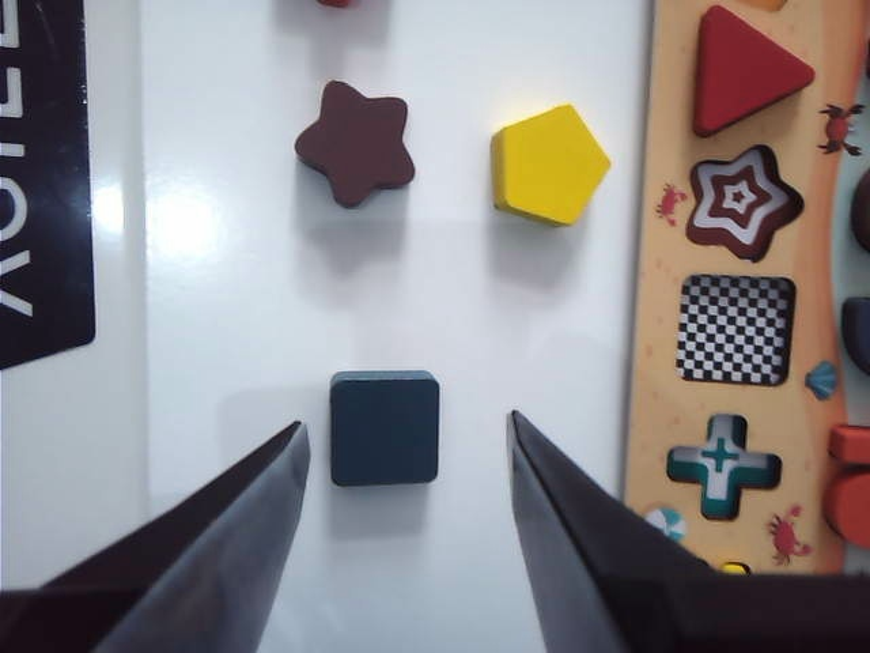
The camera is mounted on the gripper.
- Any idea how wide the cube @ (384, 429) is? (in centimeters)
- About 3.4 centimeters.
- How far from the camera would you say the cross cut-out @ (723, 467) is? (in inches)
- The camera is 8.5 inches from the cross cut-out @ (723, 467).
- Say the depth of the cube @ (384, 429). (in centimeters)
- The camera is 19.1 centimeters from the cube @ (384, 429).
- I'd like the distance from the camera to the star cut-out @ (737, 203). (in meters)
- It's about 0.204 meters away.
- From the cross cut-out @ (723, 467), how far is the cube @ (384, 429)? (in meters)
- Around 0.120 meters, point to point.
